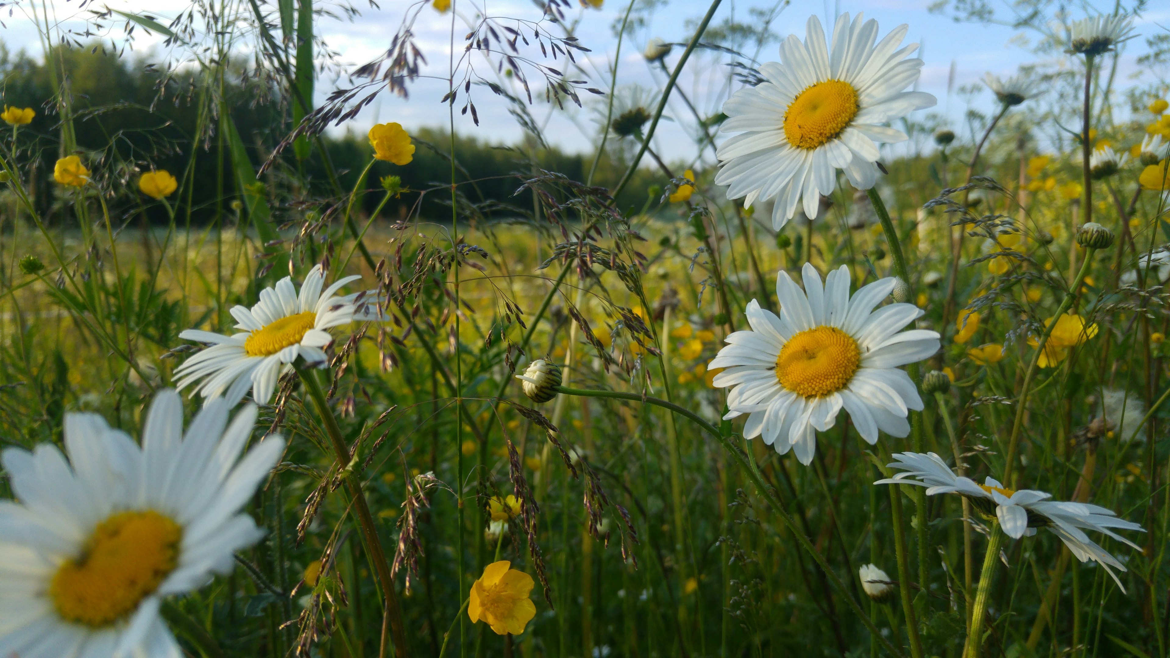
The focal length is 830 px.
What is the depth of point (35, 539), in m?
0.103
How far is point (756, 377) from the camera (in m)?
0.186
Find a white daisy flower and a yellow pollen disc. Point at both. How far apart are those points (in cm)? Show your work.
White daisy flower: pixel (1019, 508), depth ≈ 15.0 cm
Yellow pollen disc: pixel (116, 568), depth ≈ 10.6 cm
Offset across the image ≈ 13.8 cm
Depth offset = 15.0 − 10.6 = 4.4 cm
Distance = √(offset across the image² + depth offset²) = √(13.8² + 4.4²) = 14.5 cm
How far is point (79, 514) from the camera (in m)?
0.109
